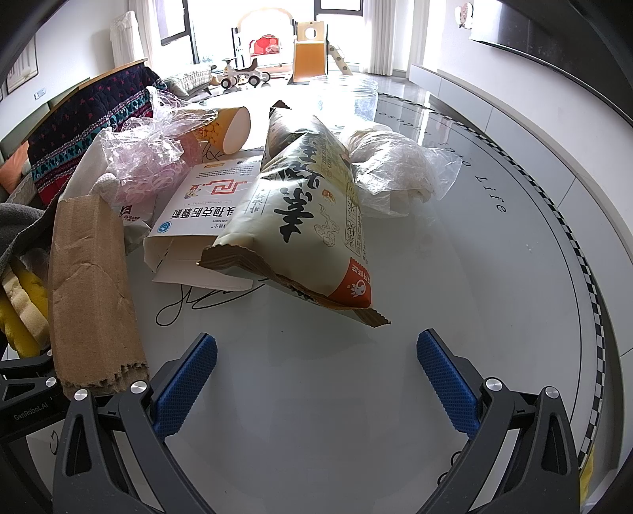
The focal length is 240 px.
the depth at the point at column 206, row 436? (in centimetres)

8 centimetres

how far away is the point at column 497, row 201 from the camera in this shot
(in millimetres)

182 millimetres

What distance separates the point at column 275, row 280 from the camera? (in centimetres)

8 centimetres

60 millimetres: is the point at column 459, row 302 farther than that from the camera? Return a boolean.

True

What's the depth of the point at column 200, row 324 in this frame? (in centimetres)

12 centimetres

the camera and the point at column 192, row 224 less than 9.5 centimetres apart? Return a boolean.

False

